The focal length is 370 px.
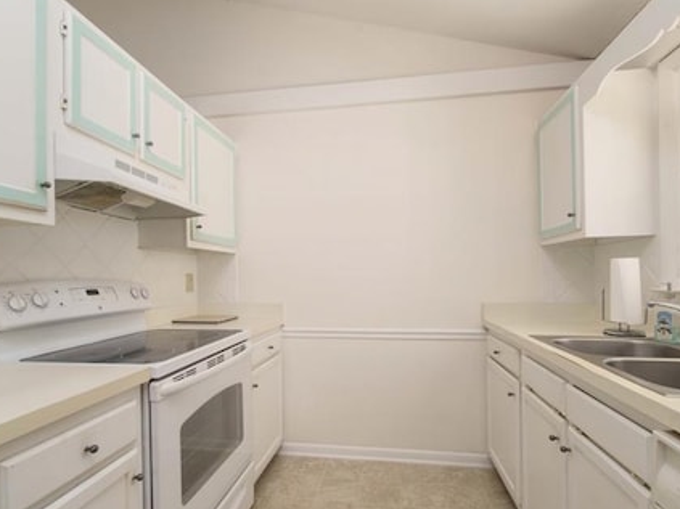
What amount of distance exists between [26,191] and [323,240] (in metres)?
1.61

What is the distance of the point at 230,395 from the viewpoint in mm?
1645

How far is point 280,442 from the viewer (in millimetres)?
2314

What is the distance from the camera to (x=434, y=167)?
2.39 meters

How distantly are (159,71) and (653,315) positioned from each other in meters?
3.23

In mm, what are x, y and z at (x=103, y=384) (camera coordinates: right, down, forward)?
(-610, 340, 925)

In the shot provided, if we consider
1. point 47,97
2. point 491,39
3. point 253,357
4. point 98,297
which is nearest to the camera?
point 47,97

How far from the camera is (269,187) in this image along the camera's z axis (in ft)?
8.35

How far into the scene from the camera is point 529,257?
228 centimetres

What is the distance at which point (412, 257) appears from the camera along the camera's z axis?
238 cm

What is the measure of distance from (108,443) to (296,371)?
5.09ft

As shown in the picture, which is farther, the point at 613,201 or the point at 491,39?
the point at 491,39

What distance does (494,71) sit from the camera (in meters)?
2.34

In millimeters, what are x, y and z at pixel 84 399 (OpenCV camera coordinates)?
(-612, 350, 856)

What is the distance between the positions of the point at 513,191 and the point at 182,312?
87.5 inches

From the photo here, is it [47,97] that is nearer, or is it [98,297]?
[47,97]

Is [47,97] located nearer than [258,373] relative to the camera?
Yes

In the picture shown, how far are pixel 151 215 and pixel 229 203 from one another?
570 millimetres

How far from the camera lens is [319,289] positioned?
8.05 ft

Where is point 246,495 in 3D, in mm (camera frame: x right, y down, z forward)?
(-445, 1152, 1677)

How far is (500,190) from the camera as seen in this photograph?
233 centimetres

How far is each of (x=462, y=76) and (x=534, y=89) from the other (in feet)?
1.44

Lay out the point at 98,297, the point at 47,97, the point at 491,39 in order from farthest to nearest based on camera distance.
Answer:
the point at 491,39 → the point at 98,297 → the point at 47,97
